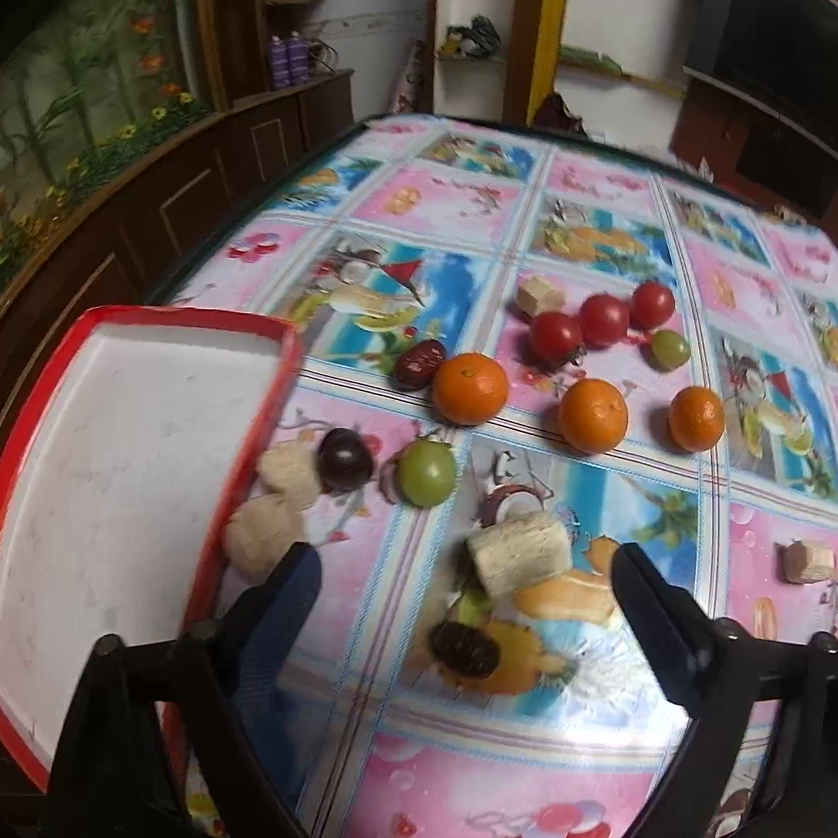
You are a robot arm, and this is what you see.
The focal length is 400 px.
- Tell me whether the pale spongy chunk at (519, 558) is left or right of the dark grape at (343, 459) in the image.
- Right
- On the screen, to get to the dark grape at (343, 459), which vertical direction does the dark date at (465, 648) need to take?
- Up
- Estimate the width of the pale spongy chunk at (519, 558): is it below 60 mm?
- Yes
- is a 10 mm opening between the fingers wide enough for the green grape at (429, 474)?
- No
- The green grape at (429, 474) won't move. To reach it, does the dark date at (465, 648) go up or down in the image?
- Up
